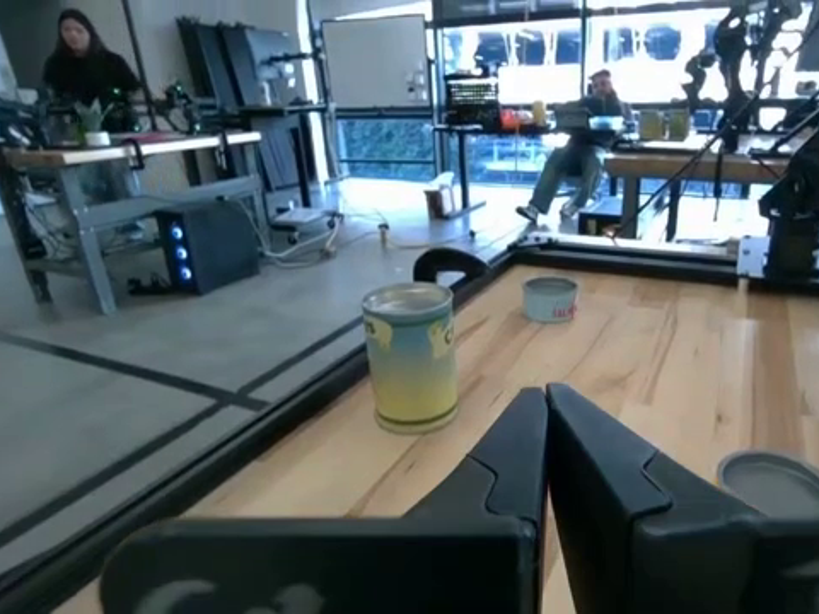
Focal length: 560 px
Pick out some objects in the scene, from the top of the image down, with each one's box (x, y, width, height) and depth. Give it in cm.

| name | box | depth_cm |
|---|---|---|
| whiteboard | [322, 15, 110, 94] | 502.2 |
| yellow tin can | [667, 109, 24, 33] | 209.6 |
| yellow tin can | [638, 111, 27, 31] | 213.9 |
| black computer tower | [577, 196, 44, 41] | 273.6 |
| black computer tower | [155, 200, 104, 95] | 321.2 |
| small gray tin | [524, 276, 54, 48] | 61.1 |
| gray metal lid | [524, 276, 54, 19] | 63.8 |
| yellow tin can | [363, 283, 94, 150] | 39.0 |
| gray metal lid | [362, 283, 90, 34] | 41.2 |

